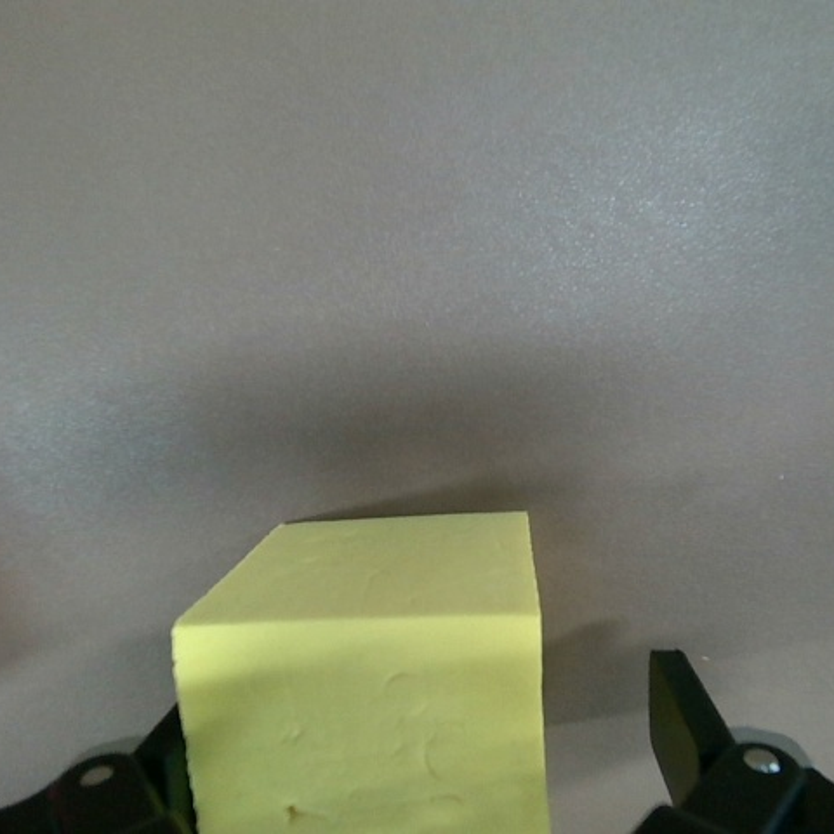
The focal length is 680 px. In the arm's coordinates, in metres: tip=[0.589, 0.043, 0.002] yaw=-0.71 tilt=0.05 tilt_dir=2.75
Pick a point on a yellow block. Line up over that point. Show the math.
Yellow block: pixel (372, 697)
Where the gripper would land: (451, 664)
Offset right in the image ≈ -0.006 m
Offset up in the image ≈ 0.022 m, ignoring height (the point only appears below the landing spot because of the viewpoint)
Image right, in the arm's axes = (cos(yaw), sin(yaw)) = (cos(-0.71), sin(-0.71)) = (0.758, -0.652)
Image up, in the arm's axes = (-sin(yaw), cos(yaw)) = (0.652, 0.758)
Move = offset right · image right + offset up · image up = -0.006 · (0.758, -0.652) + 0.022 · (0.652, 0.758) = (0.010, 0.021) m
Goal = tip + move = (0.589, 0.043) + (0.010, 0.021) = (0.599, 0.064) m
Length of the move = √(0.010² + 0.021²) = 0.023 m
Lined up to begin with (within 0.02 m)? 0.023 ≥ 0.02, so no
